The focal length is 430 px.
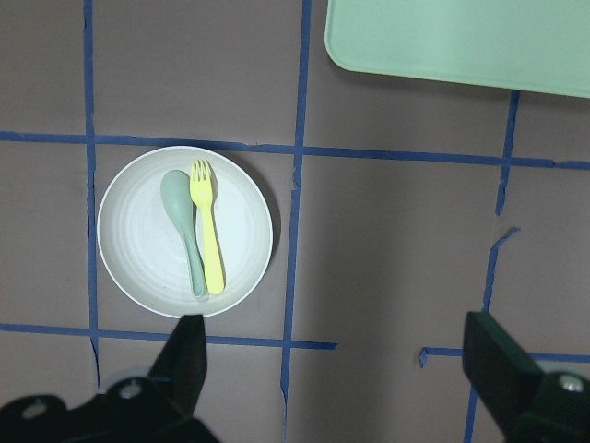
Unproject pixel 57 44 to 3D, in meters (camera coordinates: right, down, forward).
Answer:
(-0.269, -0.192, 0.471)

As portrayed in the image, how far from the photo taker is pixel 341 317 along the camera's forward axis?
528 millimetres

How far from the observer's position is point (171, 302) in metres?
0.520

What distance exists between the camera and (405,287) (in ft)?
1.708

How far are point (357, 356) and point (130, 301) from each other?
0.946 feet

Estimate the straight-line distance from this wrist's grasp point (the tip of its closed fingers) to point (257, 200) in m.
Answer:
0.352

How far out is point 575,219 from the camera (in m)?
0.504

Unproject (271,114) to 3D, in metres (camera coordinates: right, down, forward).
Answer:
(-0.035, -0.118, 0.485)

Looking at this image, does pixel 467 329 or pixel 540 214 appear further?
pixel 540 214

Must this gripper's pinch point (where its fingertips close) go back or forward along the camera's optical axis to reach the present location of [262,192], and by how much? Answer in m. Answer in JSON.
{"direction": "forward", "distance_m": 0.344}

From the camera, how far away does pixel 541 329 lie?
0.529 metres

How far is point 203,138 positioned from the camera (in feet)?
1.613

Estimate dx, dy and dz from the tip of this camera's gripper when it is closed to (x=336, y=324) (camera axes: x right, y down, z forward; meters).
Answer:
(0.031, 0.089, 0.371)

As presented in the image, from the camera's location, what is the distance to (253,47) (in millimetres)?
471

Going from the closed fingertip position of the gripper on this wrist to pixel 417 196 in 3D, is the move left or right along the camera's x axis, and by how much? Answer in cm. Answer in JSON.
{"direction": "right", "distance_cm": 12.1}

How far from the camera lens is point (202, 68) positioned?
476 mm

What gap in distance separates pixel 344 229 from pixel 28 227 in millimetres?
375

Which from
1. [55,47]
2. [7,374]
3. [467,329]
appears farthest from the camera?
[7,374]

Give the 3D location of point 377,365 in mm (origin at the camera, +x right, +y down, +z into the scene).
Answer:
(94, 182, 539)

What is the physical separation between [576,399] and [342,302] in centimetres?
43.6

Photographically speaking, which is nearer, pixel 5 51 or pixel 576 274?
pixel 5 51

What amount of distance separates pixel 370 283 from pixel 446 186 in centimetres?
14.5

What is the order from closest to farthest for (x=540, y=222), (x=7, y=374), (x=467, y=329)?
(x=467, y=329)
(x=540, y=222)
(x=7, y=374)

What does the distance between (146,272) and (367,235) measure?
0.877 ft

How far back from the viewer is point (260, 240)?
19.94 inches

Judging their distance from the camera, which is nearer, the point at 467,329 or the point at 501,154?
the point at 467,329

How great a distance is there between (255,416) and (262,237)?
237 millimetres
